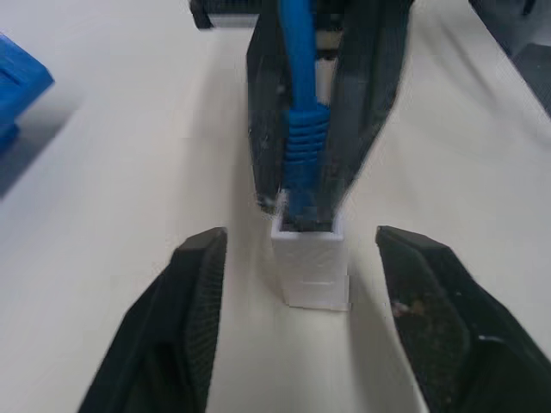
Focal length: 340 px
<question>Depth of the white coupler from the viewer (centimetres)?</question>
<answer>From the lens, the white coupler is about 9.7 cm away.</answer>
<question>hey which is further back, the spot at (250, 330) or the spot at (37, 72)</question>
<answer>Between the spot at (250, 330) and the spot at (37, 72), the greater distance from the camera belongs to the spot at (37, 72).</answer>
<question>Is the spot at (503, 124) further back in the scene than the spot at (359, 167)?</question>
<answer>yes</answer>
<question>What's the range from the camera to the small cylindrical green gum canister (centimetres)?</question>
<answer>The camera can't see the small cylindrical green gum canister from here.</answer>
